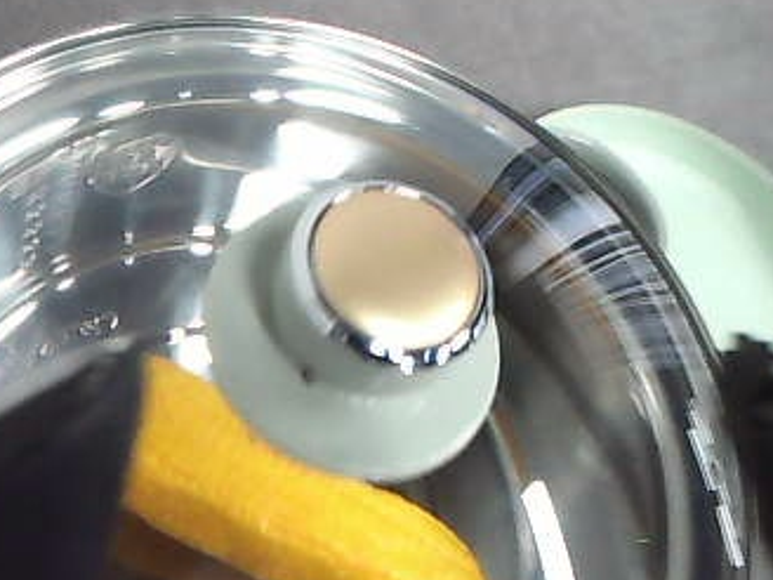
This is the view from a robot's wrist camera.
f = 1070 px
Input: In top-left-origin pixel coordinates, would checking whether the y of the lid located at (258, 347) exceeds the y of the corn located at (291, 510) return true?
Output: no
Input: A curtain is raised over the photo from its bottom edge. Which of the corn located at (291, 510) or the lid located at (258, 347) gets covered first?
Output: the corn
